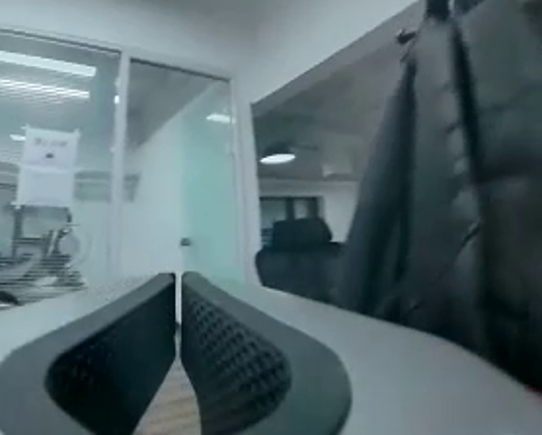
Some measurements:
Looking at pixel <141, 51> and pixel <268, 77>, the one further back is pixel <268, 77>.
Measured from the camera, the closer of pixel <86, 114> and pixel <275, 61> is pixel <86, 114>.
Pixel <244, 100> appears at a camera distance of 2.3 meters.
The distance separating pixel <133, 143> and pixel <244, 100> is roughly 1.0 meters.
